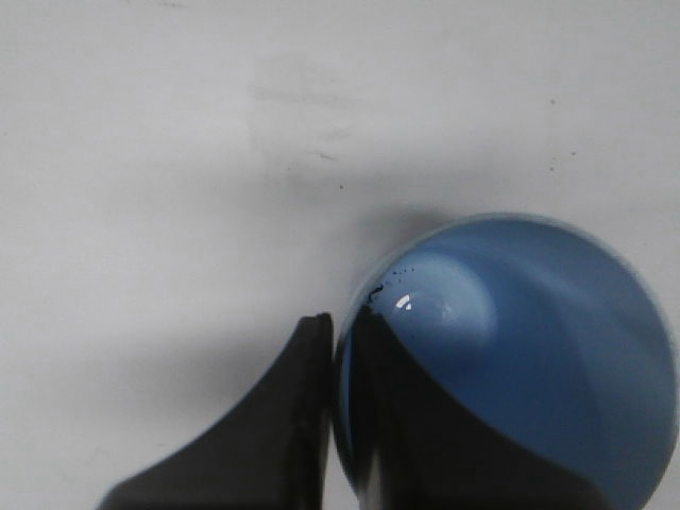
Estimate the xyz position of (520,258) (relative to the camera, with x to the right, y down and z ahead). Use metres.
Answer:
(0.056, 0.009, 0.164)

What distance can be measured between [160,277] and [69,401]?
53 mm

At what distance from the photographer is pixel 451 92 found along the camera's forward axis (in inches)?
7.61

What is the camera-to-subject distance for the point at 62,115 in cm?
18.3

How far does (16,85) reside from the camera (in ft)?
0.60

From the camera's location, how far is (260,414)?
0.08 m

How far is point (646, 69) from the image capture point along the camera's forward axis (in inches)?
7.83

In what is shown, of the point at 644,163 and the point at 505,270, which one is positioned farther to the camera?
the point at 644,163

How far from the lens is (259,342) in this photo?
0.619 ft

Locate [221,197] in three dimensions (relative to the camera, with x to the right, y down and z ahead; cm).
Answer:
(-4.3, -1.2, 18.7)

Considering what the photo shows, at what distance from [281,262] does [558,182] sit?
0.354 feet

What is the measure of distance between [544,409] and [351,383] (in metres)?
0.08

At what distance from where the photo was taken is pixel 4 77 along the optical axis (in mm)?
181

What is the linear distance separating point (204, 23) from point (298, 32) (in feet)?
0.11

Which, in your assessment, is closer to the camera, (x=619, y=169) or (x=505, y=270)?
(x=505, y=270)

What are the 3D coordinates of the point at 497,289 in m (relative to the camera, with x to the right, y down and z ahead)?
(0.053, 0.020, 0.177)

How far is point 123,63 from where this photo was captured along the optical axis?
18.4cm

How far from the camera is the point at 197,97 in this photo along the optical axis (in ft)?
0.61

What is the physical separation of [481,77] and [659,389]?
0.12m

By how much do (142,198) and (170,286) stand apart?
0.03m
